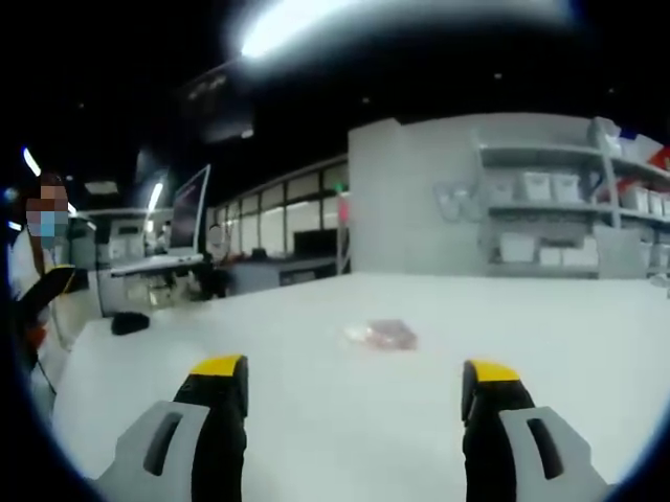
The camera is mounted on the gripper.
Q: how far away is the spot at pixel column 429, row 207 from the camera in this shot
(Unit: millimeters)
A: ~2471 millimeters
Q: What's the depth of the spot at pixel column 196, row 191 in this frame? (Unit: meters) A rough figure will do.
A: ~0.49 meters
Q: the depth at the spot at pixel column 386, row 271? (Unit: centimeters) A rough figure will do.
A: ~271 centimeters
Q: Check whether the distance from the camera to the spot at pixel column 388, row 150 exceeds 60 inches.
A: yes
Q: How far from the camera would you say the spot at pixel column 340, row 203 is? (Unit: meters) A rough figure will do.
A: ~2.76 meters
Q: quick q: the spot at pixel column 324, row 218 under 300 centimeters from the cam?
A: no
